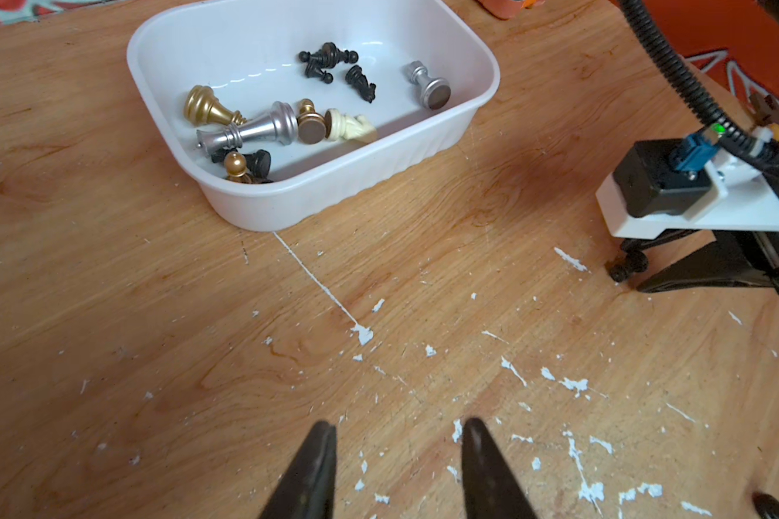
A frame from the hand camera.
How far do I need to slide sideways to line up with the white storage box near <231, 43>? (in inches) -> left 5.1 in
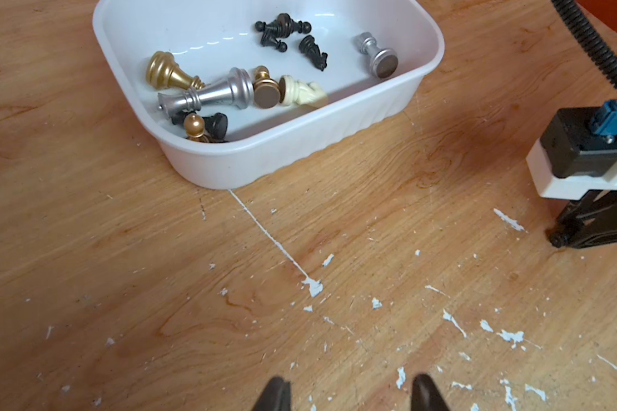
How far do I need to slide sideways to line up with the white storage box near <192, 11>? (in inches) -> left 5.1 in
